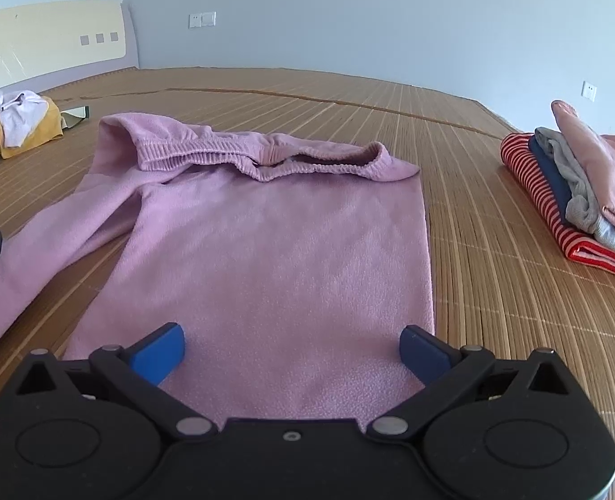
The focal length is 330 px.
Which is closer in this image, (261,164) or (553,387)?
(553,387)

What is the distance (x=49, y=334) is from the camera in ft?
0.448

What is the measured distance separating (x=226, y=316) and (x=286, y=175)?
0.165 m

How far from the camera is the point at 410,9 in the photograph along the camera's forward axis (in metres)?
1.163

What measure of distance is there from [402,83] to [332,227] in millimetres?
1364

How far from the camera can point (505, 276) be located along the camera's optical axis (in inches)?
7.91

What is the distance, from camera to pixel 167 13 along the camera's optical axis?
140.2 cm

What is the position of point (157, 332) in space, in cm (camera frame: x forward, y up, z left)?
(11.2, -3.1, 5.5)

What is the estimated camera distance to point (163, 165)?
260 mm

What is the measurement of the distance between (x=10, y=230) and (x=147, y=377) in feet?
0.764

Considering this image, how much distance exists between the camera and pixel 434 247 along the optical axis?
0.223 meters

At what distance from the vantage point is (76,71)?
1204 millimetres

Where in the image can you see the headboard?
[25,43]

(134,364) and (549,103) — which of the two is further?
(549,103)

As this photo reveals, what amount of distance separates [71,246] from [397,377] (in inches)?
7.98

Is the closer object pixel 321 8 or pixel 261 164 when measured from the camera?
pixel 261 164

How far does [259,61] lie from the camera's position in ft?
4.868

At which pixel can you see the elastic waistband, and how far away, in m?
[258, 159], 0.295 m

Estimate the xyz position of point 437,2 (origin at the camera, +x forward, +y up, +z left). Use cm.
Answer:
(110.5, 110.6, -60.1)
